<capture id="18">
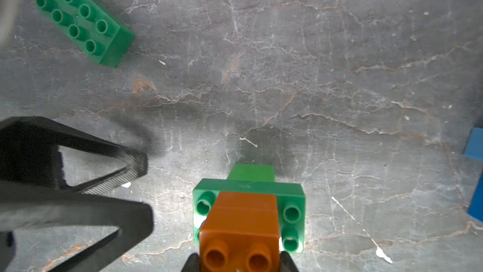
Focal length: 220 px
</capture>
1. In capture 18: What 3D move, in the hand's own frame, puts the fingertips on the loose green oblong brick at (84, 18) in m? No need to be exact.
left: 0.11 / up: 0.09 / forward: 0.11
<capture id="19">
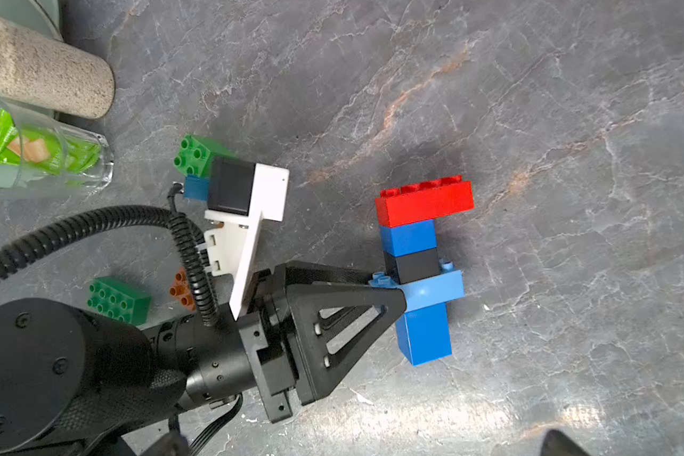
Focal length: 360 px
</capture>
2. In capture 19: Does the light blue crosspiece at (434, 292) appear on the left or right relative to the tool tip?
right
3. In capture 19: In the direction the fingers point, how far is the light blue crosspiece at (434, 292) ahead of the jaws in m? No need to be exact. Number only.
0.15
